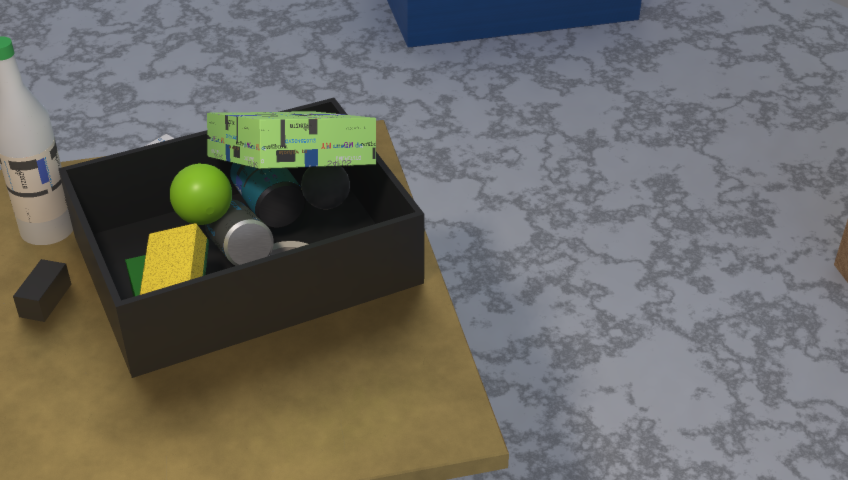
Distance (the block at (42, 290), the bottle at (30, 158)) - 0.6 ft
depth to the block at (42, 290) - 5.0 ft
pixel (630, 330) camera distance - 7.9 ft
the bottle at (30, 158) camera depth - 5.1 ft
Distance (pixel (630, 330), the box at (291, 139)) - 3.8 ft
